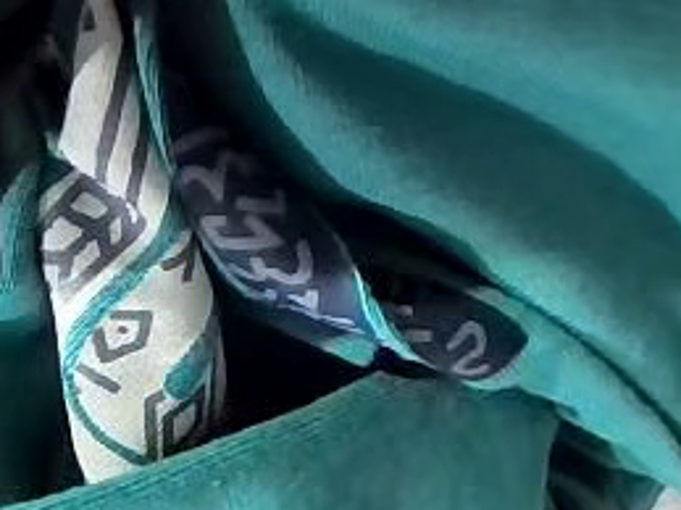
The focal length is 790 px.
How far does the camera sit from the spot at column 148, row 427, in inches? 2.9 inches
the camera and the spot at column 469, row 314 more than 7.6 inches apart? No
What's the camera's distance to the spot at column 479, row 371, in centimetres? 8.2 centimetres
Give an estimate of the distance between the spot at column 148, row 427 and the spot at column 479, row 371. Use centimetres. 3.3 centimetres
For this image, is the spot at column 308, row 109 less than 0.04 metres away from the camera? No
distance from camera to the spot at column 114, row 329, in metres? 0.067 metres
